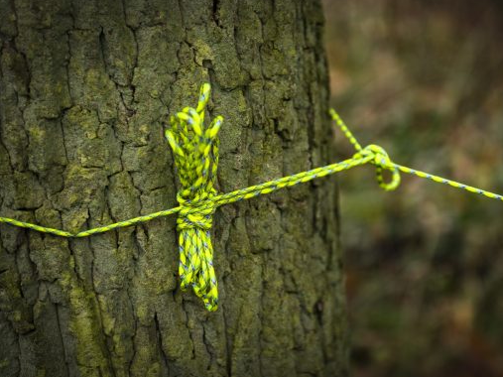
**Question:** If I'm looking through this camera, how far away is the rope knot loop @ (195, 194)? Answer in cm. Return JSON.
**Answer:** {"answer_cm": 51.4}

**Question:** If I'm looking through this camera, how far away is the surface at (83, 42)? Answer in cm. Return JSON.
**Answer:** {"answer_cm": 49.5}

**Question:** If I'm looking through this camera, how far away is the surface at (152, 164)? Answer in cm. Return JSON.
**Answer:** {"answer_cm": 52.0}

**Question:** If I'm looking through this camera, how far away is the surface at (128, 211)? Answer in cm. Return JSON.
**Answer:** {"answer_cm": 52.2}

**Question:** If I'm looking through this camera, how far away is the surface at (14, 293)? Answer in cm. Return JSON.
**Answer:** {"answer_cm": 52.3}

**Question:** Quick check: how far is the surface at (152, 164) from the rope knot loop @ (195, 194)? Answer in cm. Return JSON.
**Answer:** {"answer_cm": 3.5}

